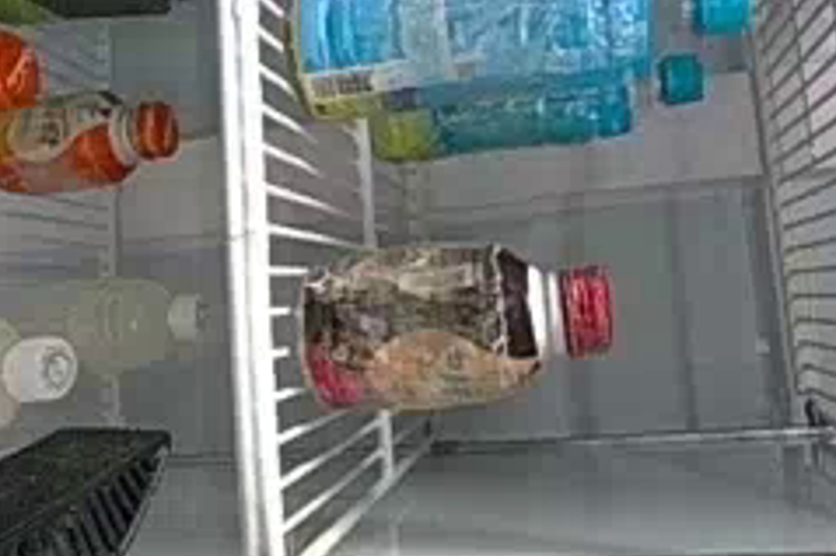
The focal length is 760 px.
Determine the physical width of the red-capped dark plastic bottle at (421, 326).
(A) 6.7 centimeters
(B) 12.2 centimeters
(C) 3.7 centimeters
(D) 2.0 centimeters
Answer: (A) 6.7 centimeters
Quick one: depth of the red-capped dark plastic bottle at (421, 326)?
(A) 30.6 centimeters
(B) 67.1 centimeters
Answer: (A) 30.6 centimeters
